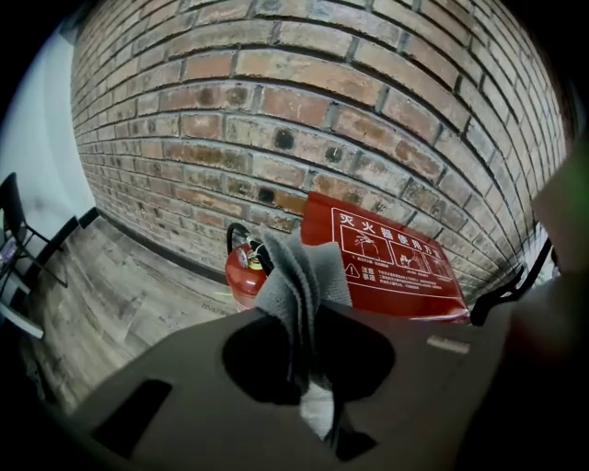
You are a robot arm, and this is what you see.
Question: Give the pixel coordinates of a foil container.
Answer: No foil container in this image

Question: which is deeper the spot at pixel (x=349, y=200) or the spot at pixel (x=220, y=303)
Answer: spot at pixel (x=220, y=303)

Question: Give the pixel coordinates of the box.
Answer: (x=391, y=259)

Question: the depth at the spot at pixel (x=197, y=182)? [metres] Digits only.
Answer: 0.279

